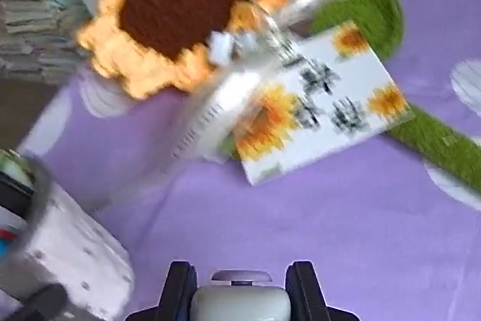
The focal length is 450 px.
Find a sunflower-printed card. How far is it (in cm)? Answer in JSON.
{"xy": [334, 98], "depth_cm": 28.0}
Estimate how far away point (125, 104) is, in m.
0.383
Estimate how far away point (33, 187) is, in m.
0.208
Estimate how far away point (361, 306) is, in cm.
22.8
